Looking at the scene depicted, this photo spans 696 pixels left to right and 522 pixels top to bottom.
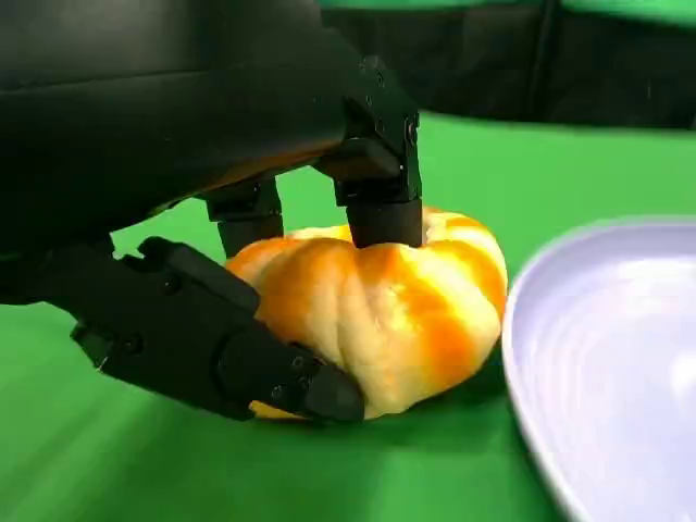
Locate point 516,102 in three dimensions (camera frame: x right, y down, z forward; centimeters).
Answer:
(25.7, -25.5, 67.6)

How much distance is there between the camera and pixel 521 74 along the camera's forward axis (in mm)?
654

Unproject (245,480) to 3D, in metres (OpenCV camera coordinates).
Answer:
(-0.031, 0.063, 0.123)

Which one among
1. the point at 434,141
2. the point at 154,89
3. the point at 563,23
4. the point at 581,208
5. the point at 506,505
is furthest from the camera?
the point at 563,23

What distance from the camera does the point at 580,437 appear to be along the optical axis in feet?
0.419

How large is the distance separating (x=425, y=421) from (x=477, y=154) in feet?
0.844

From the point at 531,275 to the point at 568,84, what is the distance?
59.7 centimetres

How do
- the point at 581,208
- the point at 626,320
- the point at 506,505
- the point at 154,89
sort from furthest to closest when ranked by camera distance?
the point at 581,208 > the point at 626,320 > the point at 506,505 > the point at 154,89

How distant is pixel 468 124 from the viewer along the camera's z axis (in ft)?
1.352

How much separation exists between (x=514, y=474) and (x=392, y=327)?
0.179ft

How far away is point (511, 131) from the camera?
390 millimetres

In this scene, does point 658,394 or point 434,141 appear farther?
point 434,141

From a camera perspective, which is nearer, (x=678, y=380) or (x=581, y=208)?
(x=678, y=380)

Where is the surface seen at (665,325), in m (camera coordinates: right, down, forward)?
(0.122, 0.025, 0.166)

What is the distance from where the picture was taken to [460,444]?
0.425ft

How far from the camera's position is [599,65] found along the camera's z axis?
604mm

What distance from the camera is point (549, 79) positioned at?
0.640 metres

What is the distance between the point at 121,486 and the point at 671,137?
1.476 feet

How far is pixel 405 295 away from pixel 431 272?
1.1 centimetres

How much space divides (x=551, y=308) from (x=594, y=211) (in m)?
0.117

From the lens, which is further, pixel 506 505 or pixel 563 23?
pixel 563 23

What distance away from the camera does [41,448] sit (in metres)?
0.133

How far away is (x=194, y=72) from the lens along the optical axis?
64 millimetres
